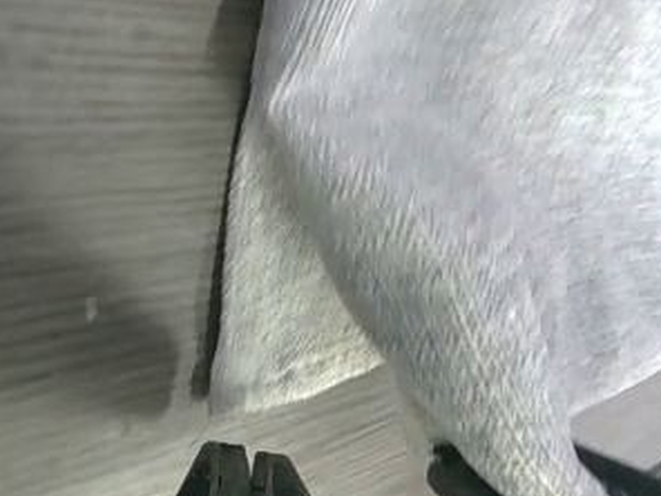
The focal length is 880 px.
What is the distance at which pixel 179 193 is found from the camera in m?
0.119

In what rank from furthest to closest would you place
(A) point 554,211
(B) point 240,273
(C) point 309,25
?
(A) point 554,211 → (B) point 240,273 → (C) point 309,25

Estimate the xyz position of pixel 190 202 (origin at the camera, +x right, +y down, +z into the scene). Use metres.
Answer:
(-0.019, -0.006, 0.121)

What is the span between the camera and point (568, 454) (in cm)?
12.5

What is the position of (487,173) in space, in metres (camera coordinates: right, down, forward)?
(0.027, -0.013, 0.158)

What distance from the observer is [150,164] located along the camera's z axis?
113mm

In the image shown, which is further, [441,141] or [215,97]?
[441,141]

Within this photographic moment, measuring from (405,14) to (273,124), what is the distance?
2.5 centimetres

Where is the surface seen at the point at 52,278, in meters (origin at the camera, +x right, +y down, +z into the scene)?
(-0.036, 0.004, 0.111)

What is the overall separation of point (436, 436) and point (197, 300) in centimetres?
4.2

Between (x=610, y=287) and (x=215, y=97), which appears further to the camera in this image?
(x=610, y=287)

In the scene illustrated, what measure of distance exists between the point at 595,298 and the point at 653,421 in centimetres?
25.1

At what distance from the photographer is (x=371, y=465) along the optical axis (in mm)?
216

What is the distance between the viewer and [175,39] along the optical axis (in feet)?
0.344

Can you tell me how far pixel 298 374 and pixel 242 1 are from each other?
70 millimetres

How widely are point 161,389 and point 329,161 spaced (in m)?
0.049

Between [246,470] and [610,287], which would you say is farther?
[610,287]

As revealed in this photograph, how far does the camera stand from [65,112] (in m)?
0.099

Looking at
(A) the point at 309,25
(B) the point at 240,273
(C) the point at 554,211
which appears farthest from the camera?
(C) the point at 554,211

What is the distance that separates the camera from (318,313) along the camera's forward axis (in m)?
0.150

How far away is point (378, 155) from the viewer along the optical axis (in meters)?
0.121

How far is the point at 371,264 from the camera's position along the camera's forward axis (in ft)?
0.382
